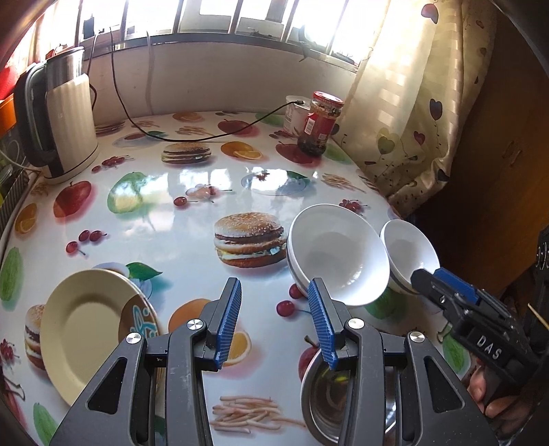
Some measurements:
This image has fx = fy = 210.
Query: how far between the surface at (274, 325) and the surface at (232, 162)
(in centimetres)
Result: 27.6 cm.
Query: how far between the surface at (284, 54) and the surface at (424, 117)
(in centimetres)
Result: 45.3 cm.
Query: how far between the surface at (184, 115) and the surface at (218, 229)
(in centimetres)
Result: 38.7 cm.
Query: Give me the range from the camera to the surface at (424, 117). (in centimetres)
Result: 45.2 cm.
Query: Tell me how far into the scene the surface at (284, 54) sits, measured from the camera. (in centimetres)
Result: 41.4 cm.
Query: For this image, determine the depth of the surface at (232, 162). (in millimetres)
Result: 354 mm.
